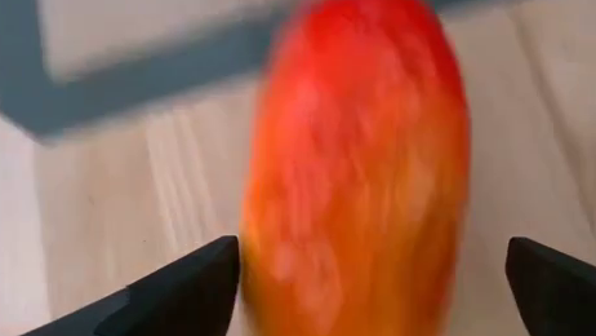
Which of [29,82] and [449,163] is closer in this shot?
[449,163]

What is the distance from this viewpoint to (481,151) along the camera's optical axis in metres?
0.136

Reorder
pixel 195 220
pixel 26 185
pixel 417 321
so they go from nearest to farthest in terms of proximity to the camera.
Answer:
pixel 417 321 < pixel 195 220 < pixel 26 185

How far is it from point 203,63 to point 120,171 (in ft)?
0.170

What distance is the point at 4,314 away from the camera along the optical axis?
16.2cm

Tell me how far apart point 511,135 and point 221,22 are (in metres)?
0.117

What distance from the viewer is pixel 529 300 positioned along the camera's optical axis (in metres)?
0.090

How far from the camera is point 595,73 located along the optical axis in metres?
0.133

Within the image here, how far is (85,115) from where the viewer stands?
175 mm

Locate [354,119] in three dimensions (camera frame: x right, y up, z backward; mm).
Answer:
(13, 11, -92)

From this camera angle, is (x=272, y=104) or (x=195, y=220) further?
(x=195, y=220)

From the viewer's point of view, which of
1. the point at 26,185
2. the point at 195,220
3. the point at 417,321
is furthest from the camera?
the point at 26,185

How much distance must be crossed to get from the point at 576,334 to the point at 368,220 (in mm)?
46

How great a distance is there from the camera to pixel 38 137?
17.8 cm

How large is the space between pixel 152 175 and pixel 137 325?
0.103m

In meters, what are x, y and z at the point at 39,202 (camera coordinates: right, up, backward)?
(-0.100, -0.014, -0.170)

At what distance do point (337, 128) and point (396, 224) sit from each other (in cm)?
2.5

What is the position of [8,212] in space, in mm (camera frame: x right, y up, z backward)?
(-113, -18, -173)

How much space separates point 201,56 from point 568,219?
144 mm

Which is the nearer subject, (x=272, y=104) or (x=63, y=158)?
(x=272, y=104)

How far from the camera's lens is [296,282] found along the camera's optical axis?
0.091 meters

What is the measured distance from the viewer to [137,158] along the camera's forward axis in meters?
0.165

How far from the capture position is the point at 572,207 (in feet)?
0.410
